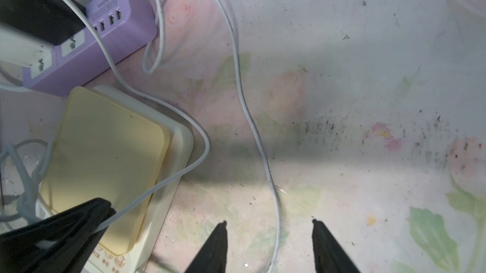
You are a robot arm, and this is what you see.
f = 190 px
Q1. Left of the end effector or right of it, where's the purple power strip at (119, 13)?
A1. Left

Q2. What's the distance to the purple power strip at (119, 13) from the camera position, in millimeters?
A2. Roughly 193 millimetres

Q3. From the end effector's own viewpoint, up or down to point at the purple power strip at (119, 13)?
A3. Up

